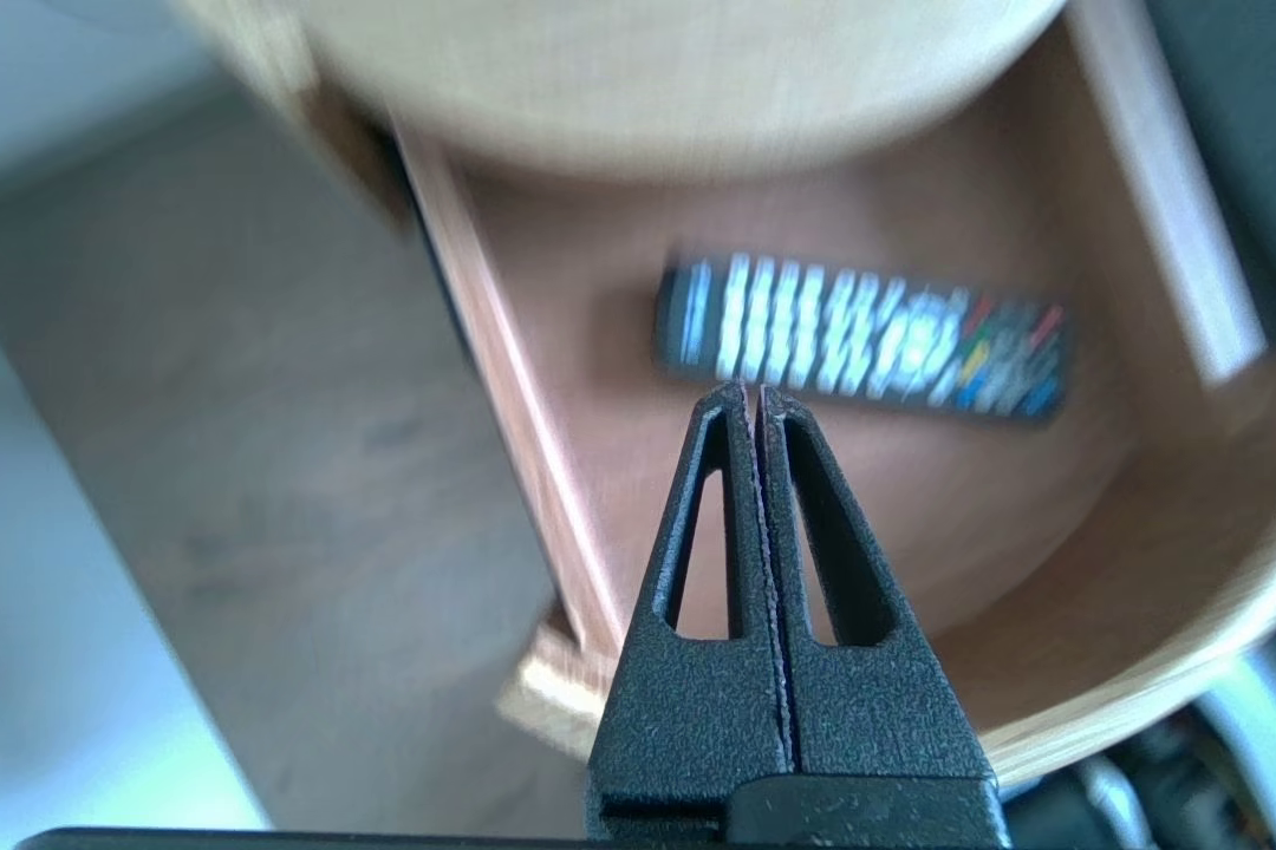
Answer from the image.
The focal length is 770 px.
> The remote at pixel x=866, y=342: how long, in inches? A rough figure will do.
7 inches
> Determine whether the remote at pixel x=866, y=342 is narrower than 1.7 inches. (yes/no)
no
